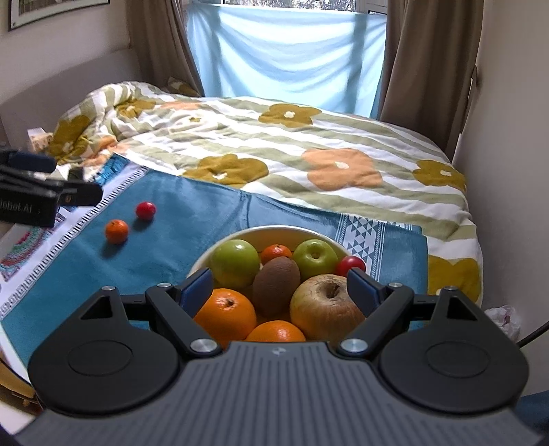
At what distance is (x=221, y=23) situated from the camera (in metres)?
1.313

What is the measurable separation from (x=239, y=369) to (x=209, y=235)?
31.4 centimetres

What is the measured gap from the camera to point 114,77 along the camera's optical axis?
1253 mm

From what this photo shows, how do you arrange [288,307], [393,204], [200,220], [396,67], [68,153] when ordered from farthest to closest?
[396,67]
[68,153]
[393,204]
[200,220]
[288,307]

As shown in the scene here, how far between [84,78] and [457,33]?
6.720ft

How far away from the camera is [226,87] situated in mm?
1604

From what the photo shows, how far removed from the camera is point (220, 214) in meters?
0.384

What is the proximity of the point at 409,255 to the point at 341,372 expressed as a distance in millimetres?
322

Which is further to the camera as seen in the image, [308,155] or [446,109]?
[446,109]

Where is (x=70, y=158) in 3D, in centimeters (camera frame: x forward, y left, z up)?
(84.8, 92.2, 23.2)

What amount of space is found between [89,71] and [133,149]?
766mm

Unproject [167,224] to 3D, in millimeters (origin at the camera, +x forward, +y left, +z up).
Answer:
(364, 167, -22)

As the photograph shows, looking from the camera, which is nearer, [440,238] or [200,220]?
[200,220]

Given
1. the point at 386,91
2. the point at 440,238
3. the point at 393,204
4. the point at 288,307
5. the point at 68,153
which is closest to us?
the point at 288,307

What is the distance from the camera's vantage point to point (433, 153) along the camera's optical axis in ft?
3.226

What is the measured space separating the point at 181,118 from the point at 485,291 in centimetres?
147.4

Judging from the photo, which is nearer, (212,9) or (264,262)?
(264,262)

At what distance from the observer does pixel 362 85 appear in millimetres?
1353

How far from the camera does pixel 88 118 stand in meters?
0.881

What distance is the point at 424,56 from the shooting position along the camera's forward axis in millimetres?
947

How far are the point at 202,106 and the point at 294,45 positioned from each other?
0.680m

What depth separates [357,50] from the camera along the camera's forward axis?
1226 mm

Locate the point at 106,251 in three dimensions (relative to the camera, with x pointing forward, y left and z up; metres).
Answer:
(0.315, 0.254, -0.061)
